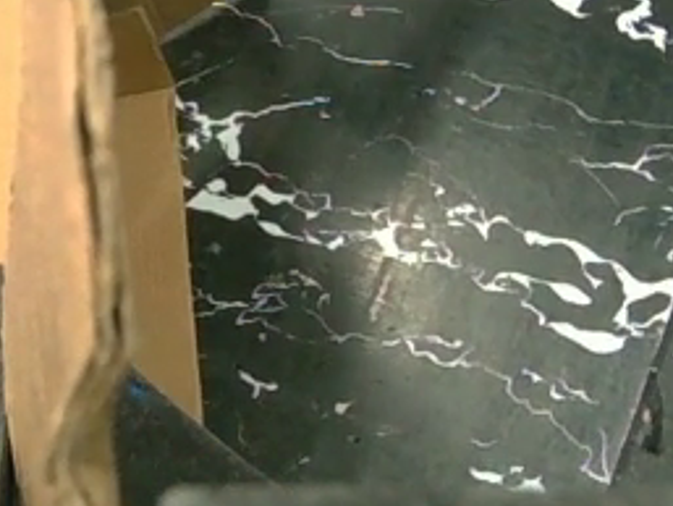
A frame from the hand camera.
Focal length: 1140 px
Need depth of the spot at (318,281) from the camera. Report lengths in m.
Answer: 0.491m
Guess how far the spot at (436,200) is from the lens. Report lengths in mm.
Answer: 502mm
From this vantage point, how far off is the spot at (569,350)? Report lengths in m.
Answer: 0.475m
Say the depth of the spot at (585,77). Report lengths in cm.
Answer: 52.0cm
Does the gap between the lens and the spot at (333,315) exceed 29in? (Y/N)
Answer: N
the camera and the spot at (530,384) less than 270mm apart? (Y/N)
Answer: N
